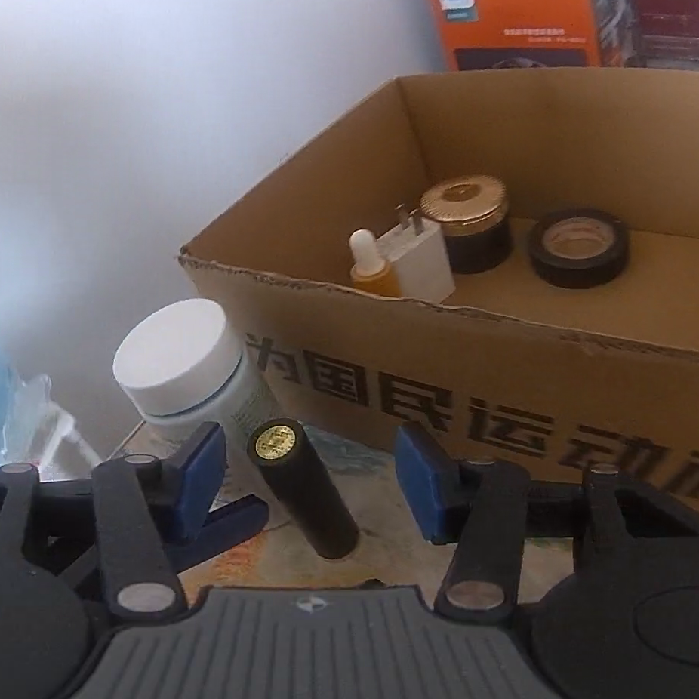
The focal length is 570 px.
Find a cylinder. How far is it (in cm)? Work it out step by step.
Position in the image: (302, 488)
Edge pixels: (280, 503), (329, 476)
Size in pixels = √((329 - 280)² + (503 - 476)²) = 56 px
True size ≈ 2.1 cm
Depth = focal length · true size / size in pixels = 570 · 2.1 / 56 = 21.4 cm
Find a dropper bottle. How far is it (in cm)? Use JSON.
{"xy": [370, 269], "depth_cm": 24.3}
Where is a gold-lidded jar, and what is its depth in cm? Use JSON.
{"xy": [468, 223], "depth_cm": 32.7}
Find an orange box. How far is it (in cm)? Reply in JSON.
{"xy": [521, 4], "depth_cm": 106.7}
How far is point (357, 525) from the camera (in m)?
0.228
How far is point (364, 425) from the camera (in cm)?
25.4
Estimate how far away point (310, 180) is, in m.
0.309
